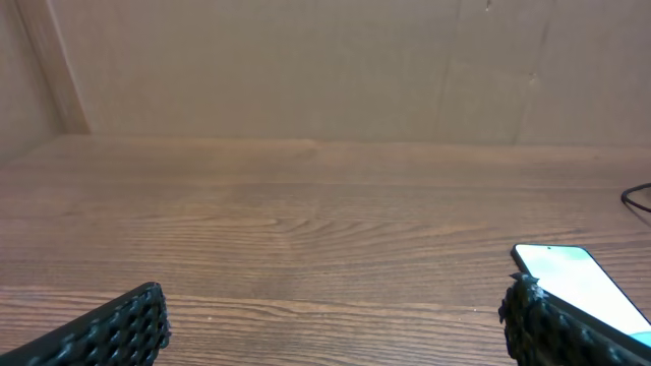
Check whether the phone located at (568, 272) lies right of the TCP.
Yes

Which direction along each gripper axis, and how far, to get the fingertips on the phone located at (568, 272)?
23.0 cm to the right, 14.1 cm down and 17.2 cm forward

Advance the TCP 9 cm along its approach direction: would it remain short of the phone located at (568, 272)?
Yes

